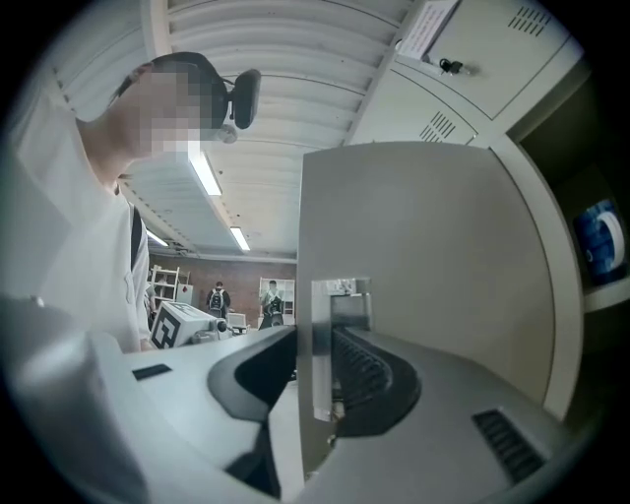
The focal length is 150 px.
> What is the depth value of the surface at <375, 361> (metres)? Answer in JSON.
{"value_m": 0.063}
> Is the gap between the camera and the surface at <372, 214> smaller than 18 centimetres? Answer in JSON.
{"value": true}
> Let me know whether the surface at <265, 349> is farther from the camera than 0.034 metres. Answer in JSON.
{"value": true}
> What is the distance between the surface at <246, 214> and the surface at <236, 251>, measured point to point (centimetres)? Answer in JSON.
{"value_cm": 201.4}
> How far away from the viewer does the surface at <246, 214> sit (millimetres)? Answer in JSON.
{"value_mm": 2797}
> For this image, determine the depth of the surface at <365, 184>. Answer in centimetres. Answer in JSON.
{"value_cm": 12.2}
